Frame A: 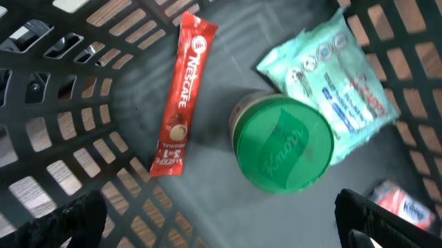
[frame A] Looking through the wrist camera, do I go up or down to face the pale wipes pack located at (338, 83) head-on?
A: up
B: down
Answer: A
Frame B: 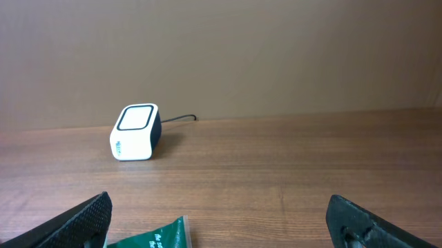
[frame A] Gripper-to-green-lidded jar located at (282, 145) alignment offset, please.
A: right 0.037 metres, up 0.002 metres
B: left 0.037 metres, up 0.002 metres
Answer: A
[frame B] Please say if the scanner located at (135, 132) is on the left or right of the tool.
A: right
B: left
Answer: B
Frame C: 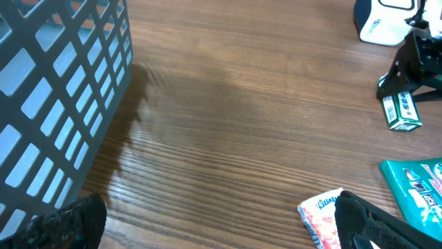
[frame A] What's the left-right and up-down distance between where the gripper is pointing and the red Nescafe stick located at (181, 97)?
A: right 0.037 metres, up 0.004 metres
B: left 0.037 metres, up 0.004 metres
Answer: B
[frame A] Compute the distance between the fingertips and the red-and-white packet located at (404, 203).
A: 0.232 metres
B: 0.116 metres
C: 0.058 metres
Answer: A
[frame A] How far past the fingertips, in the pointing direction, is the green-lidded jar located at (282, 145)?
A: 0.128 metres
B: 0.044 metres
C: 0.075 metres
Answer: B
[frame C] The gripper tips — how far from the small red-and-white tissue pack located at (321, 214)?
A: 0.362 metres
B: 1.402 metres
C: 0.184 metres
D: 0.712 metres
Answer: C
